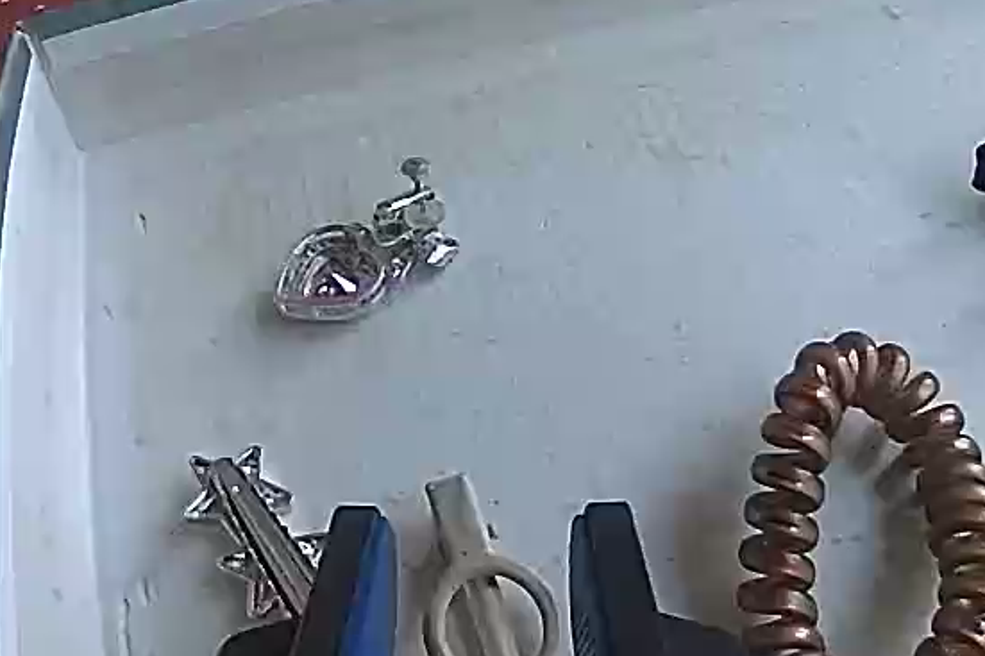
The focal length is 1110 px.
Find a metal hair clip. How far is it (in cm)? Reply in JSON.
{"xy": [340, 270], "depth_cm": 18.8}
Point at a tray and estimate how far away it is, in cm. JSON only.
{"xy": [698, 109], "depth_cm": 21.1}
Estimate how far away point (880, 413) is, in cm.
15.8
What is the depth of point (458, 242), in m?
0.196
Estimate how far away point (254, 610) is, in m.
0.154
